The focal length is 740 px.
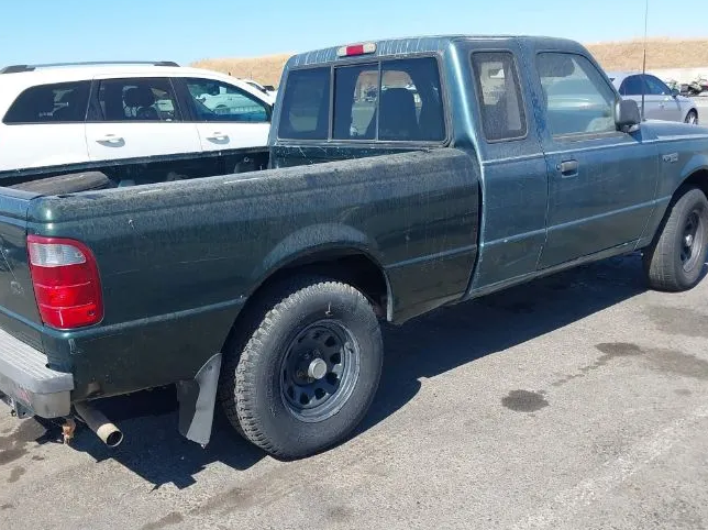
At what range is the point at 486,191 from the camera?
13.1 feet

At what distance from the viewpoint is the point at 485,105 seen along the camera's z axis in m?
4.16

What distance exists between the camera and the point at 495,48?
14.0 ft

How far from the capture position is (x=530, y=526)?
9.72 ft

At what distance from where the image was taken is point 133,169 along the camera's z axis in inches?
177

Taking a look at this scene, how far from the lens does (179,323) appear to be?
291 centimetres

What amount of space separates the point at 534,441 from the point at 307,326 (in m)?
1.27

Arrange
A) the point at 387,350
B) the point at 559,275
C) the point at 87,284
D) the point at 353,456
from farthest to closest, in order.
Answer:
the point at 559,275 > the point at 387,350 > the point at 353,456 > the point at 87,284

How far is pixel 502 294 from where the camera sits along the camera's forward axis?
614 centimetres

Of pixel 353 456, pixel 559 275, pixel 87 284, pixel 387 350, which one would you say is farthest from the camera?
pixel 559 275

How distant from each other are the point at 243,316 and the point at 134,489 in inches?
37.3

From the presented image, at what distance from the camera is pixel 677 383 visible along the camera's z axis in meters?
4.33

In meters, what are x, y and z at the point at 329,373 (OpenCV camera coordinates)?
(-0.12, 0.53, 3.64)

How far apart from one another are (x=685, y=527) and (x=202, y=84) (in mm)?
6569

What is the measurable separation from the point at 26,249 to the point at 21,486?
129cm

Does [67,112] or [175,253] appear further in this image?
[67,112]

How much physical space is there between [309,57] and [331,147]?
729 millimetres

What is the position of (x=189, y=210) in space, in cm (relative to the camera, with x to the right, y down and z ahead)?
(-64, -21, 286)

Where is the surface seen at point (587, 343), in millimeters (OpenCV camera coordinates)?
(1545, 521, 4994)

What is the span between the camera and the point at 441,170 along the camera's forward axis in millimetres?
3806

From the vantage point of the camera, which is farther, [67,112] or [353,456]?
[67,112]

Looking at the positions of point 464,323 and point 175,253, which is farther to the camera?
point 464,323

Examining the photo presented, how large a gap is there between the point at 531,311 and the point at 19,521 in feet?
12.7
